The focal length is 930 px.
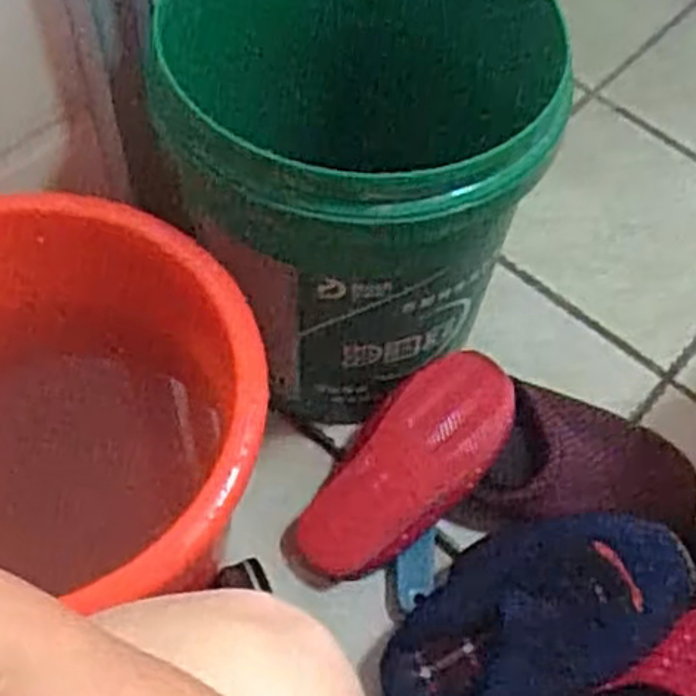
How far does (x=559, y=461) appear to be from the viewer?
32.87 inches

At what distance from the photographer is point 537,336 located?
3.336 feet

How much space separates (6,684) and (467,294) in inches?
22.90

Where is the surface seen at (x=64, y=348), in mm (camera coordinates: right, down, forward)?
(-236, 0, 783)

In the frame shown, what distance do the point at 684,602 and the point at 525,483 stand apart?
0.541 ft

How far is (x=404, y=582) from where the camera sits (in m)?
0.84

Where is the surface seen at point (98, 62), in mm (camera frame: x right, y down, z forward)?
(-194, -221, 726)

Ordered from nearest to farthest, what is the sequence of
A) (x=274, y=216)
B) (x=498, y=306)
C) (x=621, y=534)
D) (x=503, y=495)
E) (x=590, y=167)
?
(x=274, y=216)
(x=621, y=534)
(x=503, y=495)
(x=498, y=306)
(x=590, y=167)

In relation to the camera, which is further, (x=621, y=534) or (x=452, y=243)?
(x=621, y=534)

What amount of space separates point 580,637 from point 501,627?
0.06 meters

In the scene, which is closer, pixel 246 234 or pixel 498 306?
pixel 246 234

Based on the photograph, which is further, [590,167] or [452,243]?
[590,167]

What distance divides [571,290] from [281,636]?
76.3 centimetres

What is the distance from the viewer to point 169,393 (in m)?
0.85

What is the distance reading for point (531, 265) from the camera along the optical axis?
3.423 feet

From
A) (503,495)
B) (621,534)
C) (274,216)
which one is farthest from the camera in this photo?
(503,495)

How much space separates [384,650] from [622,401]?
0.35 metres

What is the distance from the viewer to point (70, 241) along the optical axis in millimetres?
694

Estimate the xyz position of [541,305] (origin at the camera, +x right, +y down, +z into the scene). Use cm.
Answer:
(21.5, -4.8, 102.8)

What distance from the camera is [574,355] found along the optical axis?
100.4 cm

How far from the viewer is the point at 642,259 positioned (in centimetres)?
106.7

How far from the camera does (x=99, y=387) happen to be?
2.668 ft

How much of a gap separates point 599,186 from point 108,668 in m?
0.97
